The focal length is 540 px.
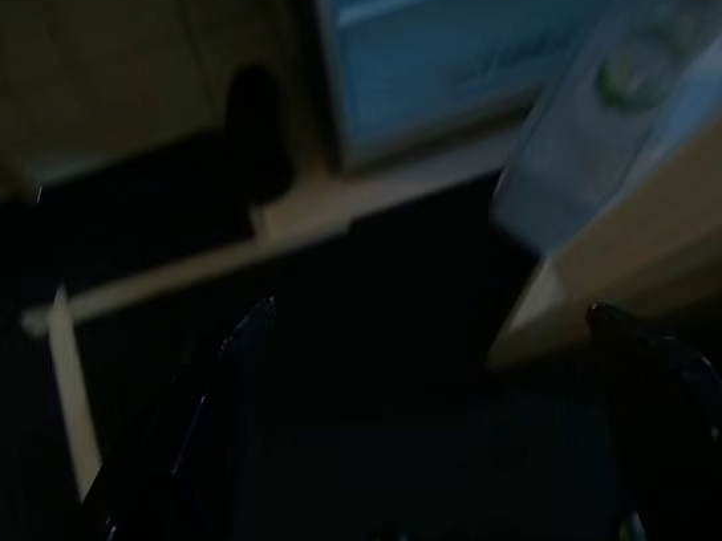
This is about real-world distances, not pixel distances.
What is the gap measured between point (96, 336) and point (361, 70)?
0.490 meters

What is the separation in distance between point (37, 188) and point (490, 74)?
662mm

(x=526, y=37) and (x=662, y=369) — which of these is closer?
(x=662, y=369)

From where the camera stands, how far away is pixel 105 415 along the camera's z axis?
715 mm

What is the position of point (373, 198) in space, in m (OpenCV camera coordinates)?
(0.018, -0.104, 0.781)

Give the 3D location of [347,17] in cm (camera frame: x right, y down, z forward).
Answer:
(-1.4, -25.8, 54.7)

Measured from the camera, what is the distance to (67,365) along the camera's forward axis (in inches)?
28.85

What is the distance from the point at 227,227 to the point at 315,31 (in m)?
0.350

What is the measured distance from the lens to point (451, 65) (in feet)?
2.159

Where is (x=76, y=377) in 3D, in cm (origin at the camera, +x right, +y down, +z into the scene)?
(-37.1, 13.9, 72.8)

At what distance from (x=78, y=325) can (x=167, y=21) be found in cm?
50.0

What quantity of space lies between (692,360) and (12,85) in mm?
1041

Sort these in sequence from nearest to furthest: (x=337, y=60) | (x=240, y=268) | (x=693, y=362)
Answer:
(x=693, y=362), (x=337, y=60), (x=240, y=268)

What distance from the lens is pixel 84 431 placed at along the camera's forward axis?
71.1cm

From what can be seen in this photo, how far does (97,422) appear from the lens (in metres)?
0.713

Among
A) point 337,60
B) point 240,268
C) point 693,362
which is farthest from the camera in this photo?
point 240,268

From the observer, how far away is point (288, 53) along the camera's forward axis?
850 mm

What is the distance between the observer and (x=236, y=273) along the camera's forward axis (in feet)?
2.490

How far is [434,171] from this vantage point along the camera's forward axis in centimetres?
78.8

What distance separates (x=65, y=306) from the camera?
754mm

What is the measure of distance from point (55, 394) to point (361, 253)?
17.27 inches

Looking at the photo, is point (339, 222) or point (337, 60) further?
point (339, 222)
